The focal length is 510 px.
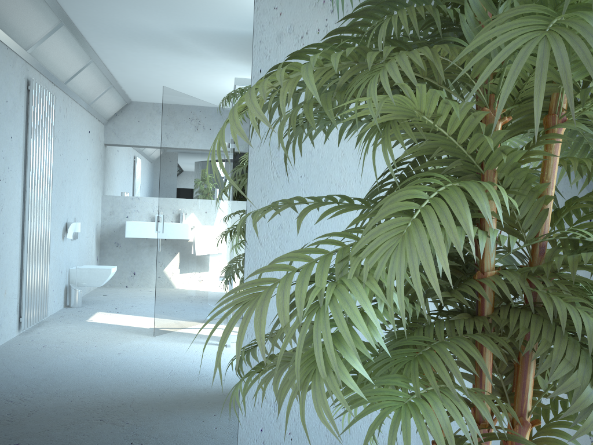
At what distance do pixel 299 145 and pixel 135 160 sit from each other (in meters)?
0.88

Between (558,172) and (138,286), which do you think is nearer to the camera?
(138,286)

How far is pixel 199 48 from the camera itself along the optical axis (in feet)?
6.07

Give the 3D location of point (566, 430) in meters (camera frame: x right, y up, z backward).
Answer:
(1.09, -0.84, -2.08)

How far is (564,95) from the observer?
0.82 meters

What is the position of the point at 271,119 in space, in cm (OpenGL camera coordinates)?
(-5, 20, -101)

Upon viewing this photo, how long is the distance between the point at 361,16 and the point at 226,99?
36.1 inches

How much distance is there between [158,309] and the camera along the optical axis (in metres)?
1.84

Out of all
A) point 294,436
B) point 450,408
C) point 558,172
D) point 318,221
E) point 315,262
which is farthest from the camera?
point 558,172

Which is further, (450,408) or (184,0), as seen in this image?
(184,0)

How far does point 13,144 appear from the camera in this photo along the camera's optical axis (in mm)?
1759

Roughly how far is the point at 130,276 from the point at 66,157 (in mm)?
471

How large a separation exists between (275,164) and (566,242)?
1166mm

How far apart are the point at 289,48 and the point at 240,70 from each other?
20cm

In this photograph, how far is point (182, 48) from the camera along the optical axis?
1841 millimetres

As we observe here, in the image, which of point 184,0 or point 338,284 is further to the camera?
point 184,0

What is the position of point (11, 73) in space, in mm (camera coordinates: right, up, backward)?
(-975, 510, -1756)

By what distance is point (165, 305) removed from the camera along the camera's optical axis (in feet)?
6.05

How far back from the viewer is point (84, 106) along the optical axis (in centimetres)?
179

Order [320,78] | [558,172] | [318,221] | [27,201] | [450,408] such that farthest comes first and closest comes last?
[558,172]
[27,201]
[320,78]
[318,221]
[450,408]

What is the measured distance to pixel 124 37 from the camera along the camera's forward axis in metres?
1.81

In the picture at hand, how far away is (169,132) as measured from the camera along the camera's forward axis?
1.84 m

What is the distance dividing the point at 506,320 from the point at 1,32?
1823 millimetres
